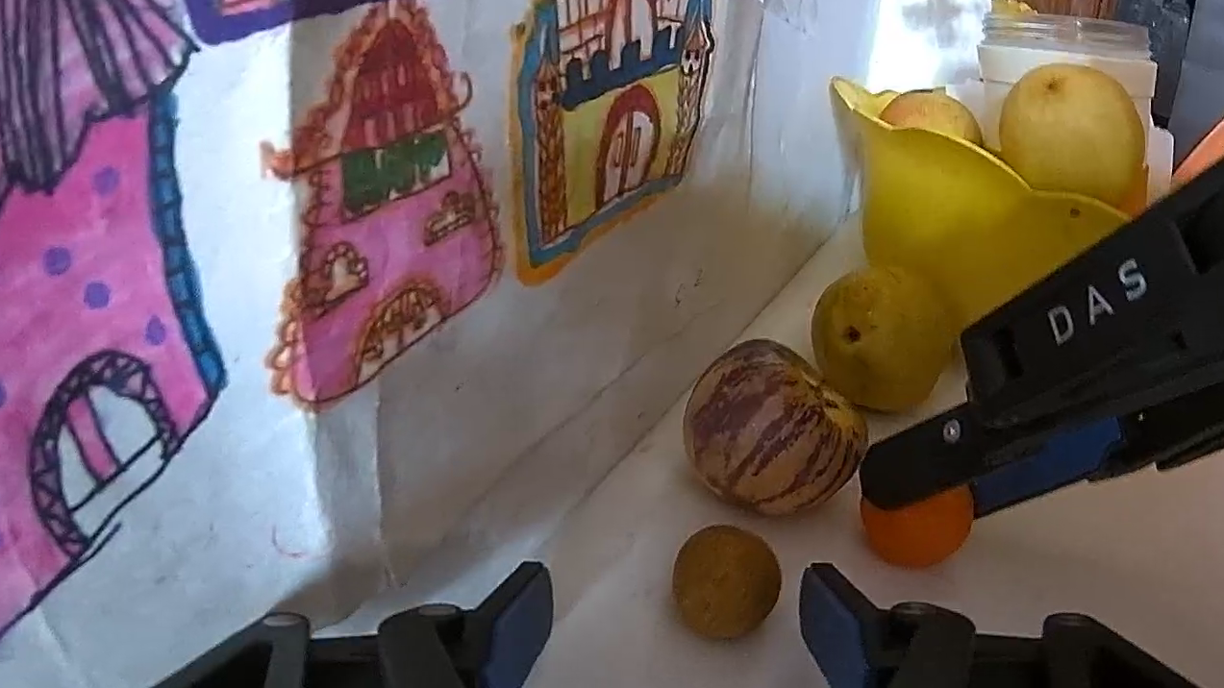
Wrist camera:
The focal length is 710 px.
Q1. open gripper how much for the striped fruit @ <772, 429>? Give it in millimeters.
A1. About 49 millimeters.

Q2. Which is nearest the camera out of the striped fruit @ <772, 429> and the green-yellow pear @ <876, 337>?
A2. That would be the striped fruit.

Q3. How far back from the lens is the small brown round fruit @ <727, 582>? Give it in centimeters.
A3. I'd estimate 16.1 centimeters.

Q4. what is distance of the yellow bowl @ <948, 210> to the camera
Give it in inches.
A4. It's about 9.9 inches away.

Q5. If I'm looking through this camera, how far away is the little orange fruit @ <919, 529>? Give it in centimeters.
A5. Around 18.0 centimeters.

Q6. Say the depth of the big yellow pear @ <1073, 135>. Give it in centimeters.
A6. Maybe 19.6 centimeters.

